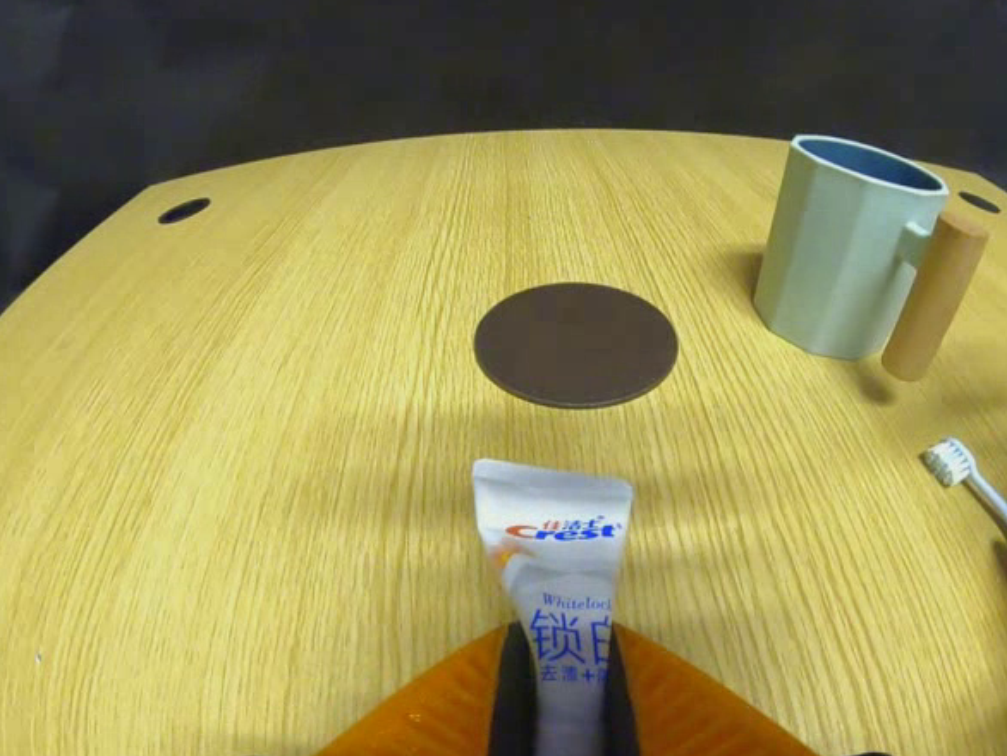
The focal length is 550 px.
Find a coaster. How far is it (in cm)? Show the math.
Pixel: (576, 346)
Edge pixels: (473, 346), (677, 346)
Span in the image = 677 - 473 = 204 px
Physical span: about 8.8 cm
Depth = focal length * physical span / span in the image = 550 * 8.8 / 204 = 23.7 cm
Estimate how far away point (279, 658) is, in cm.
13.4
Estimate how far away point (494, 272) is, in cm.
27.6
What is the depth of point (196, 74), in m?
0.34
